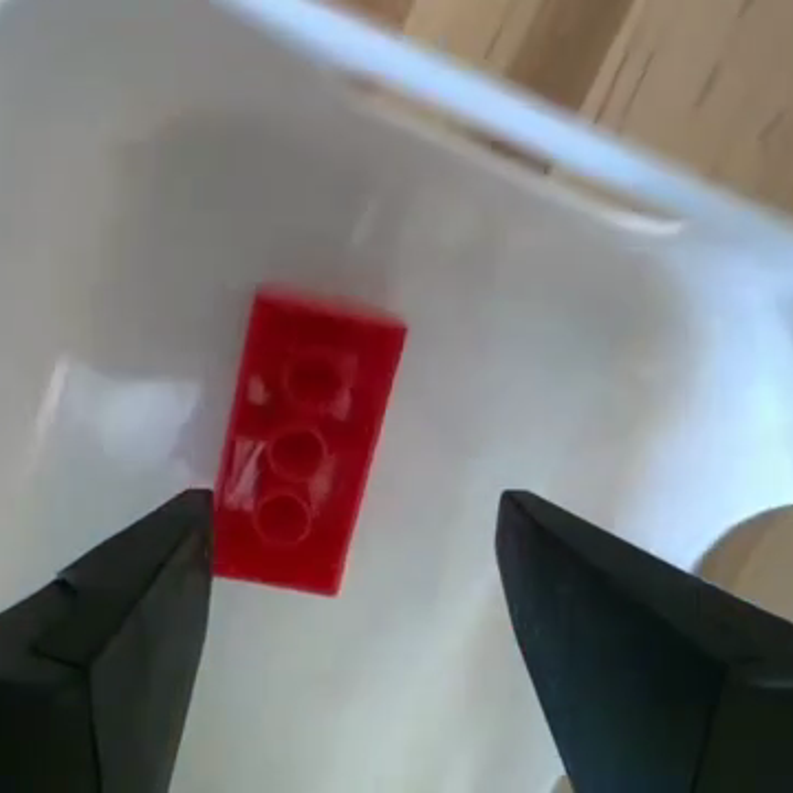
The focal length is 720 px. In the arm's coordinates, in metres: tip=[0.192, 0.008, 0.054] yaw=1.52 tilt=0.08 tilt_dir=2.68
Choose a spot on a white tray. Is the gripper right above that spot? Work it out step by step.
White tray: at (681, 373)
Spot straight below the gripper: (345, 439)
Offset right in the picture ≈ 0.082 m
Offset up in the picture ≈ 0.009 m
Picture right, in the arm's axes = (cos(yaw), sin(yaw)) = (cos(1.52), sin(1.52)) = (0.051, 0.999)
Picture up, in the arm's axes = (-sin(yaw), cos(yaw)) = (-0.999, 0.051)
Move = offset right × picture right + offset up × picture up = 0.082 × (0.051, 0.999) + 0.009 × (-0.999, 0.051) = (-0.005, 0.082) m
Goal = tip + move = (0.192, 0.008) + (-0.005, 0.082) = (0.187, 0.090) m
Distance to move = √((-0.005)² + 0.082²) = 0.082 m
Lined up (within 0.02 m)? 0.082 ≥ 0.02, so no
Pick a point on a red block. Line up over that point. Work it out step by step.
Red block: at (324, 344)
Spot straight below the gripper: (345, 439)
Offset right in the picture ≈ -0.004 m
Offset up in the picture ≈ 0.021 m
Picture right, in the arm's axes = (cos(yaw), sin(yaw)) = (cos(1.52), sin(1.52)) = (0.051, 0.999)
Picture up, in the arm's axes = (-sin(yaw), cos(yaw)) = (-0.999, 0.051)
Move = offset right × picture right + offset up × picture up = -0.004 × (0.051, 0.999) + 0.021 × (-0.999, 0.051) = (-0.021, -0.003) m
Goal = tip + move = (0.192, 0.008) + (-0.021, -0.003) = (0.171, 0.005) m
Distance to move = √((-0.021)² + (-0.003)²) = 0.021 m
Lined up already (within 0.02 m)? 0.021 ≥ 0.02, so no
